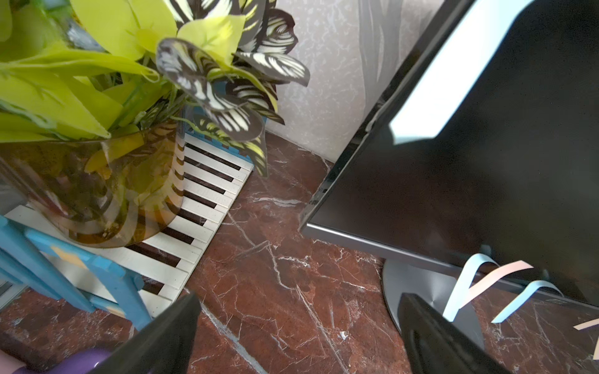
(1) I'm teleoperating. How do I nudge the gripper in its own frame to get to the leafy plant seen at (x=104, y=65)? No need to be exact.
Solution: Go 10 cm left, 9 cm up and 6 cm forward.
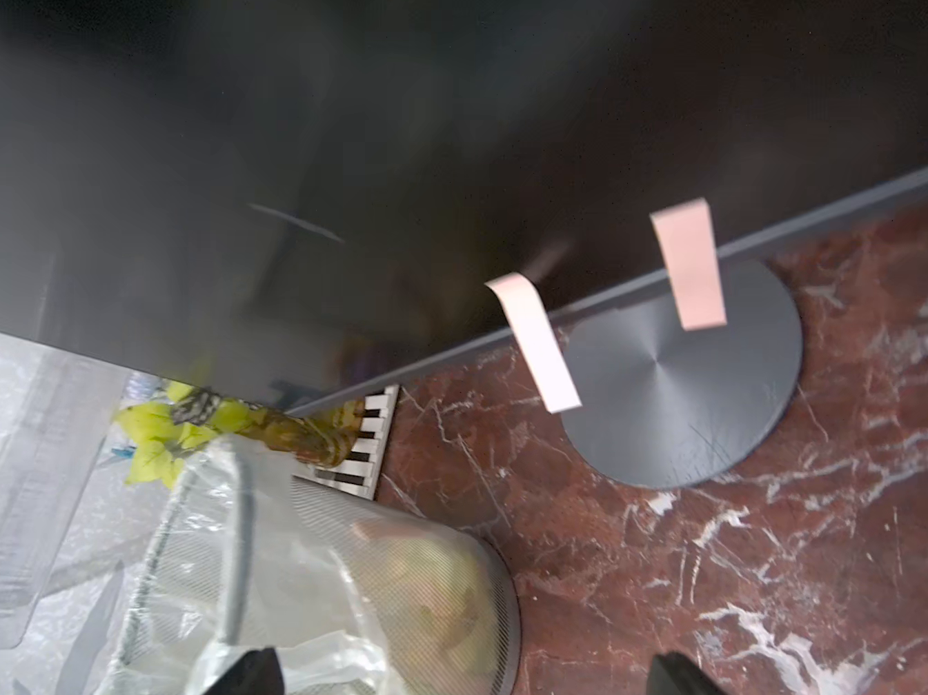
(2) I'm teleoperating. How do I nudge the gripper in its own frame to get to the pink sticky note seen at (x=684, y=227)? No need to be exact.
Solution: Go 9 cm right, 6 cm up and 14 cm forward.
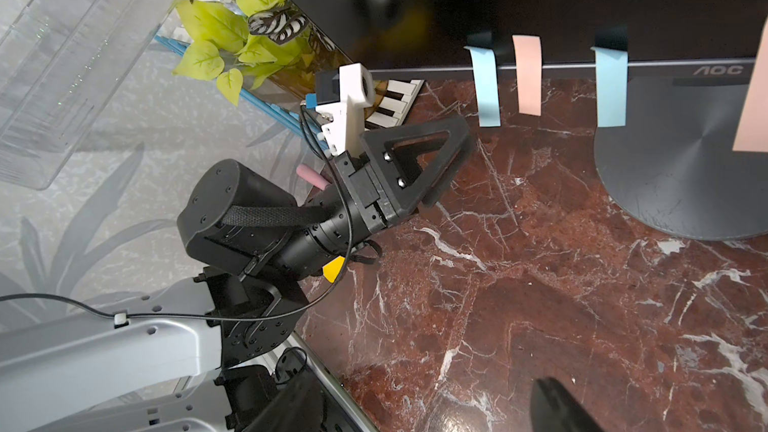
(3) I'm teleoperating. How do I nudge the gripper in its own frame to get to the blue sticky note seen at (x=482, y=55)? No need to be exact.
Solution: Go 5 cm right, 6 cm up and 23 cm forward.
